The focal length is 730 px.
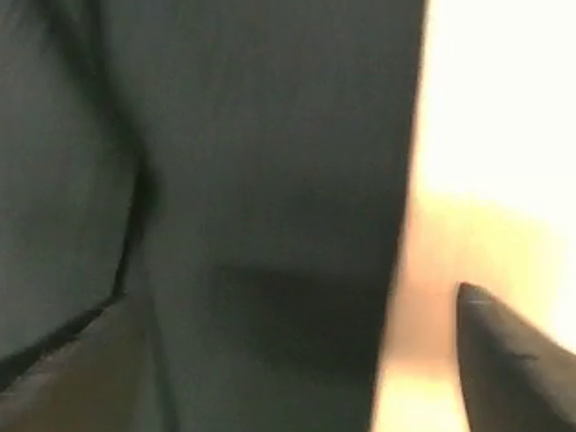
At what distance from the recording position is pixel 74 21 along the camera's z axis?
0.161m

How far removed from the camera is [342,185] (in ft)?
0.511

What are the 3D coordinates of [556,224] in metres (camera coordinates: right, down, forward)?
(0.059, 0.002, 0.156)

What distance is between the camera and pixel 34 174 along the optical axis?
0.171 metres

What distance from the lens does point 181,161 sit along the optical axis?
16.3 cm

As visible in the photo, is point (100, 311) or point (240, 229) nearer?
point (100, 311)

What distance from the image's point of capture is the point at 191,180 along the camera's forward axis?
164 mm

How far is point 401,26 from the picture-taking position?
14.7cm

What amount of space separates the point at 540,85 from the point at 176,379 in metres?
0.106

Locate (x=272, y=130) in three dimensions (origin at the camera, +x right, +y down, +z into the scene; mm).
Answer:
(-3, -18, 156)

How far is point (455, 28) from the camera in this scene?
153 millimetres

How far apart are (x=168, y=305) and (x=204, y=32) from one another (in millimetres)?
63

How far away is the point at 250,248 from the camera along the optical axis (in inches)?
6.44

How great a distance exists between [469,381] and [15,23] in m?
0.124

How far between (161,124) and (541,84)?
8.2 cm

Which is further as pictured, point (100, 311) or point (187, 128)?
point (187, 128)

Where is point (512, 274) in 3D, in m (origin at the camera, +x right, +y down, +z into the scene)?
(0.050, 0.013, 0.160)

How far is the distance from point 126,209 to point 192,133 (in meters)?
0.024

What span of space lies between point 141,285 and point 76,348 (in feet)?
0.205

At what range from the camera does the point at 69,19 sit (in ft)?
0.530

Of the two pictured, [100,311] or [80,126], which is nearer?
[100,311]
